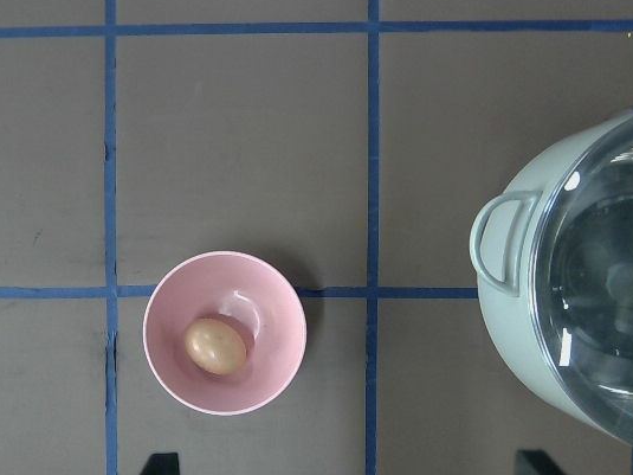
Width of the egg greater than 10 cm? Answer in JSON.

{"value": false}

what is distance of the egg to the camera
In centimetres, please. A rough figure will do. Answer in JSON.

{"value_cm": 47}

